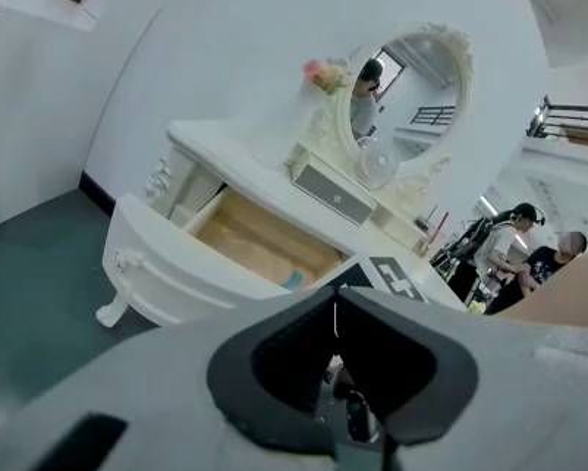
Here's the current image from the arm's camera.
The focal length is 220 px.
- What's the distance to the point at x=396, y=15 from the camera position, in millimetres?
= 497
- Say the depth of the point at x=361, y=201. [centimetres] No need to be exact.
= 59
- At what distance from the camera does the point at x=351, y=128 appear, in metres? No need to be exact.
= 0.72
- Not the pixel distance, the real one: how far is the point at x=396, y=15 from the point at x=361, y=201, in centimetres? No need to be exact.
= 74
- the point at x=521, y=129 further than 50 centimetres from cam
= yes
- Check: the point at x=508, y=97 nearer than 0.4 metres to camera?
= no
